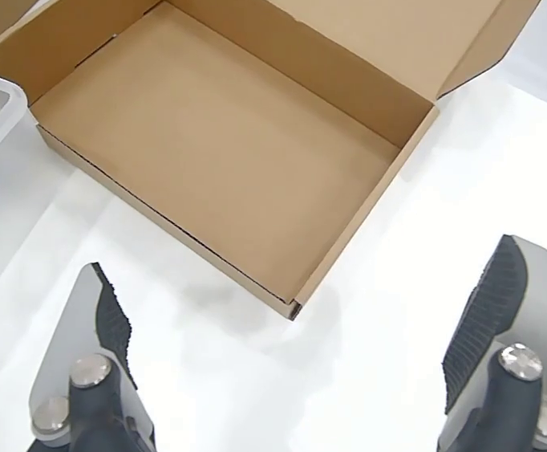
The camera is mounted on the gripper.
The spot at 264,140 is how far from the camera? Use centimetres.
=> 35.8
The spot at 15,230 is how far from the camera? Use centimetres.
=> 31.6
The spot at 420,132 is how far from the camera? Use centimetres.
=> 28.9
